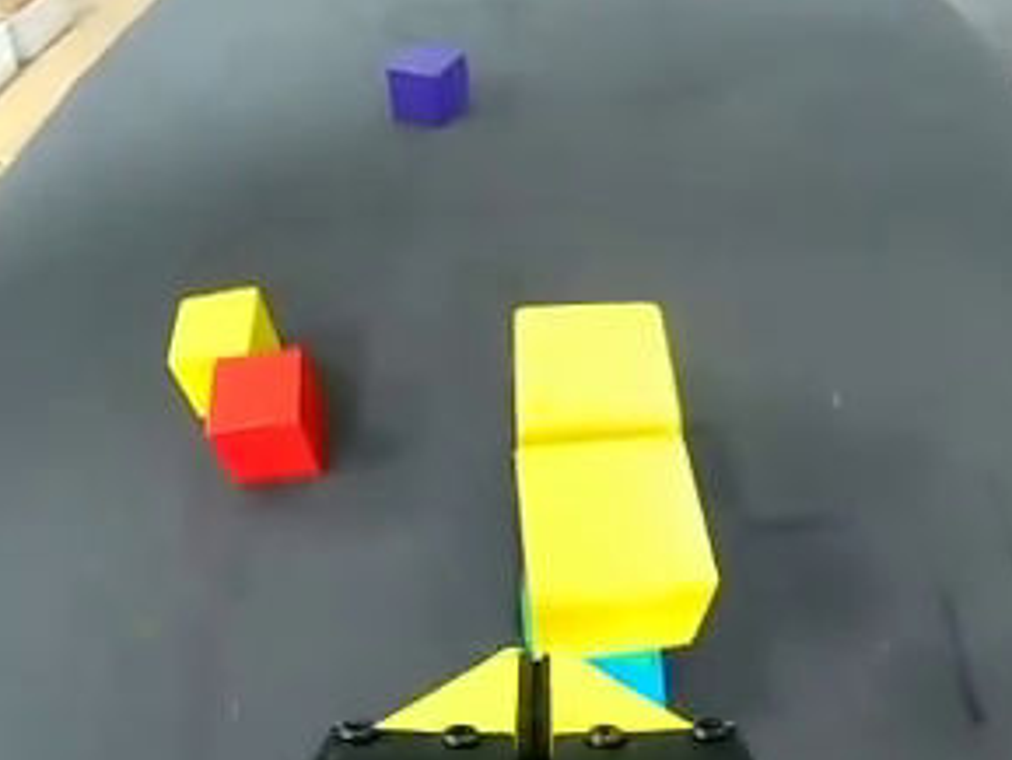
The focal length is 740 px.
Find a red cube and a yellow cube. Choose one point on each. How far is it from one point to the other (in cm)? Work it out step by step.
Red cube: at (264, 422), depth ~ 20.6 cm
Yellow cube: at (621, 572), depth ~ 11.3 cm
Offset across the image ~ 9.9 cm
Depth offset = 20.6 - 11.3 = 9.3 cm
Straight-line distance = sqrt(offset across the image**2 + depth offset**2) = sqrt(9.9**2 + 9.3**2) = 13.6 cm
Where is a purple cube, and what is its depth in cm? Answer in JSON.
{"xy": [425, 71], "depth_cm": 33.4}
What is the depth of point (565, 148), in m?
0.339
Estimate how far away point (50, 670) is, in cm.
18.0
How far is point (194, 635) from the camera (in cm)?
19.2
